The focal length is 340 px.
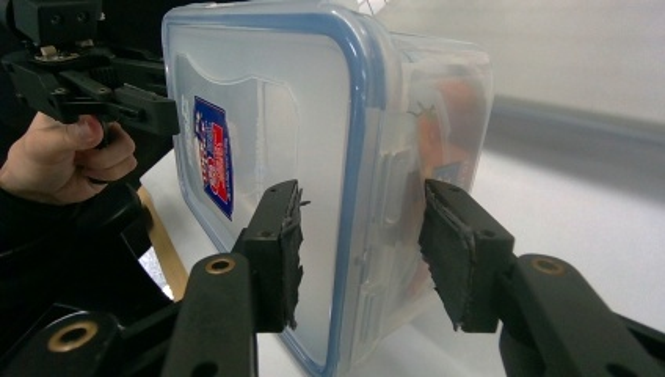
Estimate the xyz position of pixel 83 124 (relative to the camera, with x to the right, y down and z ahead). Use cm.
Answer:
(-18.4, -4.7, 25.2)

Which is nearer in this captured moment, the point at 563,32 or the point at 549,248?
the point at 549,248

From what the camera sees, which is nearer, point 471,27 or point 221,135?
point 221,135

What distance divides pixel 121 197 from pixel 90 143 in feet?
0.67

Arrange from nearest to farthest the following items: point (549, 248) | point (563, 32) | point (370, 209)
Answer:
point (370, 209) → point (549, 248) → point (563, 32)

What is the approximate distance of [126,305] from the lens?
1.576ft

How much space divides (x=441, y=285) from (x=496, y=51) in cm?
25.0

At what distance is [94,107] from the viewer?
0.23 metres

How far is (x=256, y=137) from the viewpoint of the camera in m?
0.17

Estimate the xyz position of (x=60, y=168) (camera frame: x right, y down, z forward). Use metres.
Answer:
(-0.235, -0.017, 0.292)

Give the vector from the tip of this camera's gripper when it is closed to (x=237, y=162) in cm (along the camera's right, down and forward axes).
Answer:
(-6.1, -2.1, 7.7)

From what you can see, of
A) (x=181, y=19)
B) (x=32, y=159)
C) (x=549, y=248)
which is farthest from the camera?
(x=32, y=159)

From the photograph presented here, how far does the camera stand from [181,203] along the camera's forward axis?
1.284 ft

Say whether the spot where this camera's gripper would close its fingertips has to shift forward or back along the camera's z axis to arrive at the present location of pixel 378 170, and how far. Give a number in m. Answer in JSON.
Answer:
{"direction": "back", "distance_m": 0.022}

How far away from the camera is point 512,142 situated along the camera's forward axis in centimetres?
23.3

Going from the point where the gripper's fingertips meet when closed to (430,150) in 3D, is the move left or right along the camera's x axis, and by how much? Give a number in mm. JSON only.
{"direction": "right", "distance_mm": 22}

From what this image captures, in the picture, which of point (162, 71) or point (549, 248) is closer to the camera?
point (549, 248)

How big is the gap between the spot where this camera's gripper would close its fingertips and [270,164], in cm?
6.6

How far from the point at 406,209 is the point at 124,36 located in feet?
4.01

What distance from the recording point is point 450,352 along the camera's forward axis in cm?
17.9

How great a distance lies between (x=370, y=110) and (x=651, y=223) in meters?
0.18

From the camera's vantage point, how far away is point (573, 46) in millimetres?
238

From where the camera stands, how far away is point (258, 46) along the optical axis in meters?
0.14

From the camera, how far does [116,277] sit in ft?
1.52

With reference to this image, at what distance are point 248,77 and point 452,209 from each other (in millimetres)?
118

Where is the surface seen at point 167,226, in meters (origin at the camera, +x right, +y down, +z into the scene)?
(-0.182, 0.043, 0.376)

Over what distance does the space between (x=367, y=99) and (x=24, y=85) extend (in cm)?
26.8
